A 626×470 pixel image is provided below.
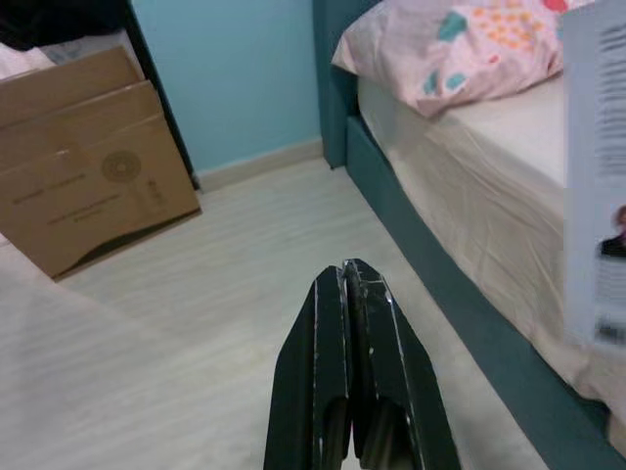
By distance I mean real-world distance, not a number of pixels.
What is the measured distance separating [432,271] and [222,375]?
489mm

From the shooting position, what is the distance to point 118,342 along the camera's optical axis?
0.880 m

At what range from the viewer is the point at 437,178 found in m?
0.716

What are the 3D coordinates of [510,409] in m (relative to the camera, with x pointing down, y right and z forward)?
(0.323, 0.358, 0.747)

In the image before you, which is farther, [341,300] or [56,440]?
[56,440]

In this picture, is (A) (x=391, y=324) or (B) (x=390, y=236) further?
(B) (x=390, y=236)

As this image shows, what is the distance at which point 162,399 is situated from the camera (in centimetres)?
79.9

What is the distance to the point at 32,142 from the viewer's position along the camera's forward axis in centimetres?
80.1

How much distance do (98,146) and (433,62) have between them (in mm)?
693

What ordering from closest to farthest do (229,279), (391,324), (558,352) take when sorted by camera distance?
(391,324) → (558,352) → (229,279)

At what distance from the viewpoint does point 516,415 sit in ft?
2.406

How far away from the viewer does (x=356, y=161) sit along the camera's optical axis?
1.094m

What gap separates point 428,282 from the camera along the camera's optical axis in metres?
0.899

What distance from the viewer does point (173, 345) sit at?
2.843 ft

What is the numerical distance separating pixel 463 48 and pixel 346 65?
324 millimetres

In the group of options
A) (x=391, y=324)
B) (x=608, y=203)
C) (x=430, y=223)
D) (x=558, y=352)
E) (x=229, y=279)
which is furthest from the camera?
(x=229, y=279)

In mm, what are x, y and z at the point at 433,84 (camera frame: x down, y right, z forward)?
(-245, 188, 651)

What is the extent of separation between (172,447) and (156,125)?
65.8cm

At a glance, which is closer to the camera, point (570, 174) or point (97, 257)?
point (570, 174)

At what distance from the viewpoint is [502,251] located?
598mm

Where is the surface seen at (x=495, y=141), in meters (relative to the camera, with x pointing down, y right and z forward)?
(-0.136, 0.256, 0.579)

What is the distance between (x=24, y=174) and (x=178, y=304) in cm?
41.3

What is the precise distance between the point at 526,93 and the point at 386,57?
0.831 ft
